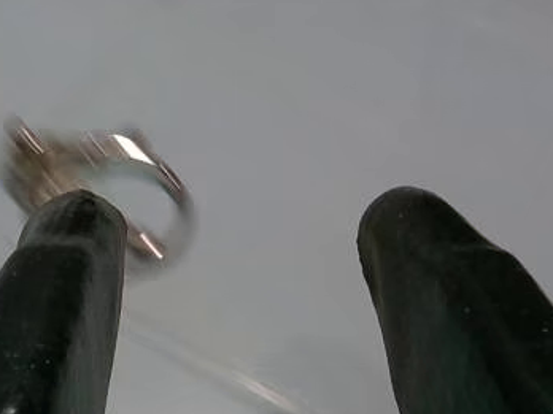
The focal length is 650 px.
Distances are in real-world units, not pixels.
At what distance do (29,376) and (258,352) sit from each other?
0.089 m

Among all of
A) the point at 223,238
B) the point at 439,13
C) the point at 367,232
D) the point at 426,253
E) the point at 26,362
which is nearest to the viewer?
the point at 26,362

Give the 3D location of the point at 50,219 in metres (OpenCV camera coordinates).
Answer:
(-0.032, 0.002, 0.088)

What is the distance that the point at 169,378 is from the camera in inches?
5.25

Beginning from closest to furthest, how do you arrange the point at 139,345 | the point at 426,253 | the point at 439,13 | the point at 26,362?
the point at 26,362 < the point at 426,253 < the point at 139,345 < the point at 439,13

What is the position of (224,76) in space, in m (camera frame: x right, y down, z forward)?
(-0.017, -0.044, 0.214)

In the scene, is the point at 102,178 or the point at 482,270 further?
the point at 102,178

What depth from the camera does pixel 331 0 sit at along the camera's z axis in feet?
0.884

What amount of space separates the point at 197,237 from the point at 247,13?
0.119m

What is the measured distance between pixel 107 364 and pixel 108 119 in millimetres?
113

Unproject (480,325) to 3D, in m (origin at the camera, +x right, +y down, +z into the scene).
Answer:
(0.021, 0.012, 0.069)

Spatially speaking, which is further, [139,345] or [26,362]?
[139,345]

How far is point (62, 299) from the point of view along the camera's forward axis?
2.59 inches

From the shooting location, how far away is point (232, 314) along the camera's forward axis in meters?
0.148

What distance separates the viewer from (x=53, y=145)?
6.75 inches

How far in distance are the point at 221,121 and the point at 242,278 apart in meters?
0.060

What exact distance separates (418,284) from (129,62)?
0.153 metres

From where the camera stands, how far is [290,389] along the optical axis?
13.9 centimetres

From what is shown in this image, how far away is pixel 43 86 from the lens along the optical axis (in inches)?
7.43

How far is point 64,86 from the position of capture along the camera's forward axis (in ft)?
0.626

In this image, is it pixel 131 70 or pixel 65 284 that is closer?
pixel 65 284

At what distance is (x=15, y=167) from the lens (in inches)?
6.42
